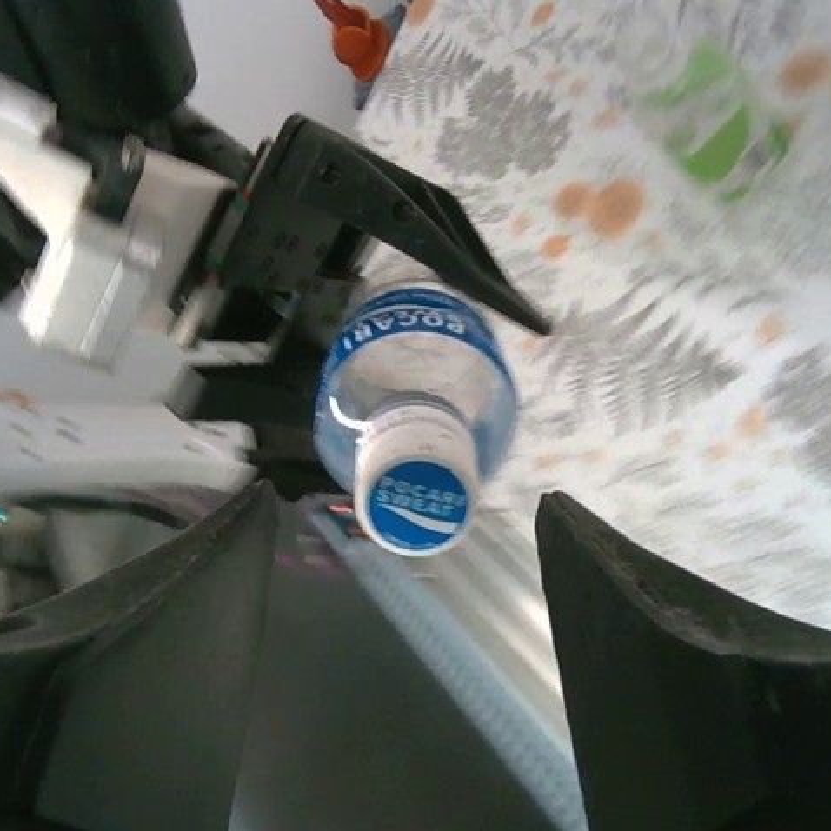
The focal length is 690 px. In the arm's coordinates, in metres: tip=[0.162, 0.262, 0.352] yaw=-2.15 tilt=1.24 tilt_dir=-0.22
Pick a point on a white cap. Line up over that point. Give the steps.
White cap: pixel (414, 491)
Spot straight below the gripper: (442, 504)
Offset right in the picture ≈ -0.004 m
Offset up in the picture ≈ 0.003 m
Picture right, in the arm's axes = (cos(yaw), sin(yaw)) = (cos(-2.15), sin(-2.15)) = (-0.547, -0.837)
Picture up, in the arm's axes = (-sin(yaw), cos(yaw)) = (0.837, -0.547)
Move = offset right × picture right + offset up × picture up = -0.004 × (-0.547, -0.837) + 0.003 × (0.837, -0.547) = (0.005, 0.002) m
Goal = tip + move = (0.162, 0.262) + (0.005, 0.002) = (0.167, 0.264) m
Distance to move = √(0.005² + 0.002²) = 0.005 m
Already lined up (within 0.02 m)? 0.005 < 0.02, so yes
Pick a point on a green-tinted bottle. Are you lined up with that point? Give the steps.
Green-tinted bottle: pixel (710, 106)
Spot straight below the gripper: (442, 504)
Offset right in the picture ≈ -0.007 m, ignoring height (the point only appears right of the landing spot because of the viewpoint)
Offset up in the picture ≈ 0.224 m
Picture right, in the arm's axes = (cos(yaw), sin(yaw)) = (cos(-2.15), sin(-2.15)) = (-0.547, -0.837)
Picture up, in the arm's axes = (-sin(yaw), cos(yaw)) = (0.837, -0.547)
Move = offset right × picture right + offset up × picture up = -0.007 × (-0.547, -0.837) + 0.224 × (0.837, -0.547) = (0.191, -0.117) m
Goal = tip + move = (0.162, 0.262) + (0.191, -0.117) = (0.353, 0.145) m
Distance to move = √(0.191² + (-0.117)²) = 0.224 m
Lined up (within 0.02 m)? 0.224 ≥ 0.02, so no
